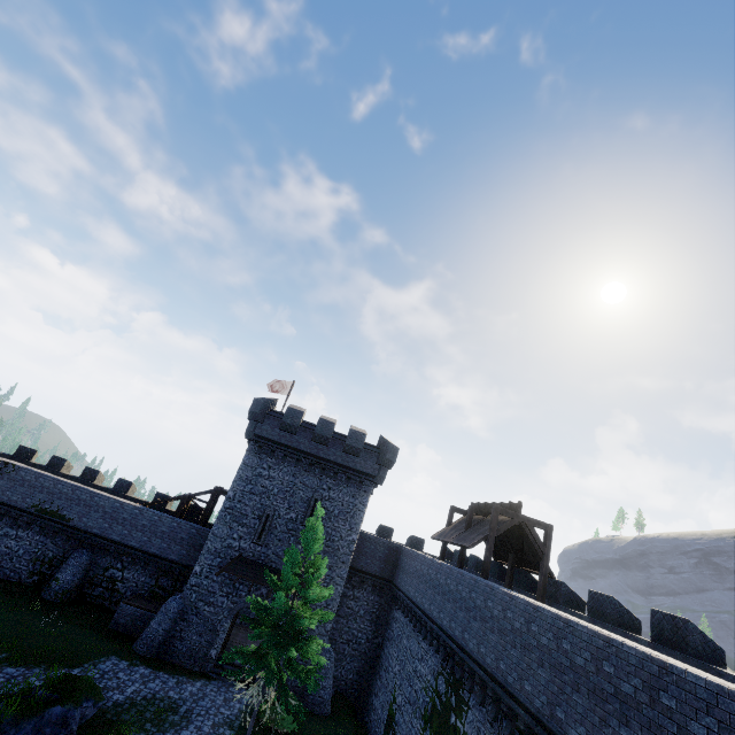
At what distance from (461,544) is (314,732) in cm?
1341

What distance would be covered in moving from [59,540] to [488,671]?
99.3ft

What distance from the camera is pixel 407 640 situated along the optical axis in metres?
22.1

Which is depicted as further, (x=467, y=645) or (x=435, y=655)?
(x=435, y=655)

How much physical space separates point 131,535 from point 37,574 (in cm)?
638

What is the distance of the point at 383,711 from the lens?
2188 cm

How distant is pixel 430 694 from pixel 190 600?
1582 cm

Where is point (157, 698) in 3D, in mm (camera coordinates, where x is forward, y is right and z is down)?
(18359, -10471, 16552)

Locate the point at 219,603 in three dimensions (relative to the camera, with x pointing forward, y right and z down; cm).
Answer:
(2389, -959, 1534)

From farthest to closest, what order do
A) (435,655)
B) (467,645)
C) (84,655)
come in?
(84,655) → (435,655) → (467,645)

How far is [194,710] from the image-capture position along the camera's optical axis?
1842 cm

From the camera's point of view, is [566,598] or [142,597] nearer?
[566,598]

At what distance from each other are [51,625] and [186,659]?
26.4 feet

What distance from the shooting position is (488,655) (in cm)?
1297

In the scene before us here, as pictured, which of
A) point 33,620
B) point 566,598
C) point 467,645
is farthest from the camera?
point 33,620

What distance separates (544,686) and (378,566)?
19.7 meters

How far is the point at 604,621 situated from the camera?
13.9 m

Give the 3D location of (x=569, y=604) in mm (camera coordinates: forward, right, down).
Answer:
(16422, 9006, 10597)

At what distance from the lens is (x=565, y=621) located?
10.1m

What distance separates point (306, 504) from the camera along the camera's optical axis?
26.7m

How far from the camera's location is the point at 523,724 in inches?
415

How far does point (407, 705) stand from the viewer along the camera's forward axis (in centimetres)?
1902

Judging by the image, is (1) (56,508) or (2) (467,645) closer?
(2) (467,645)
